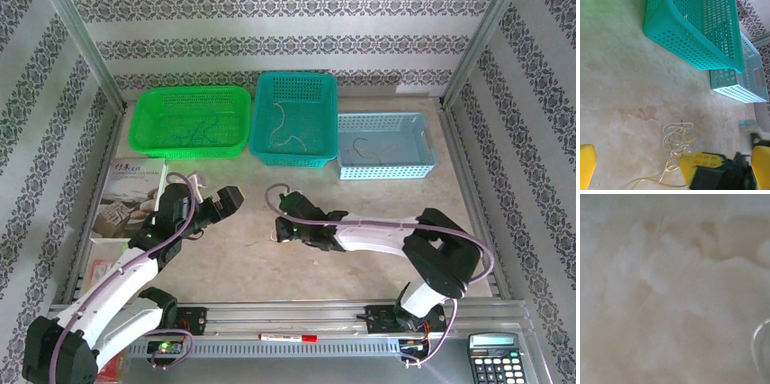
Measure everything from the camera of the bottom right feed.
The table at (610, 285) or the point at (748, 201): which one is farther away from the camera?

The table at (610, 285)

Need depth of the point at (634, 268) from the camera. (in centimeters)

17.1 cm

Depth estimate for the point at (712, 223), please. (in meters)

0.156 m

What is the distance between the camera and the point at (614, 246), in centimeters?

18.1 cm

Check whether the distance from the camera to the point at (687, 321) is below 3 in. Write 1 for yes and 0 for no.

0

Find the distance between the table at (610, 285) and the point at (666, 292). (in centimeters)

3.8 cm

